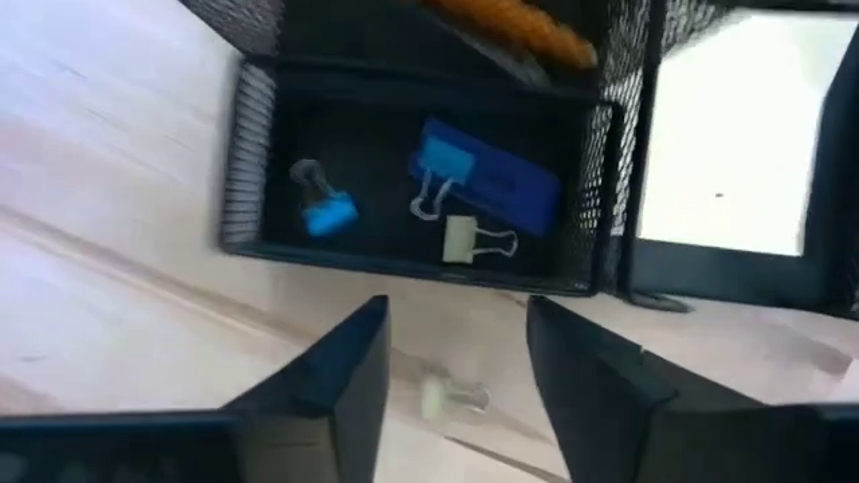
Input: If I want the jaws centered on the blue binder clip seen at (450, 161) vertically in the wrist view, how far up or down do I go?
Output: Up 2.9 cm
Input: Would the hand remain short of the pale clip seen at (473, 242) following a 7.2 cm forward move along its axis? True or false?
Output: False
Input: Which way, and how far, should the hand shift sideways to be centered on the pale clip seen at (473, 242)?
Output: Right 0.6 cm
Input: In which direction and by how much should the end effector translate sideways to align with the organizer seen at (416, 175)?
Output: Left 1.4 cm
Input: Forward distance along the tool axis, fingertips to the organizer seen at (416, 175)?
Output: 5.4 cm
Input: Going 9 cm along the direction the fingers point: short of the blue binder clip seen at (450, 161) still? True or false?
Output: False
Input: what sideways move puts the gripper in line with the blue binder clip seen at (450, 161)?
Output: Left 0.3 cm
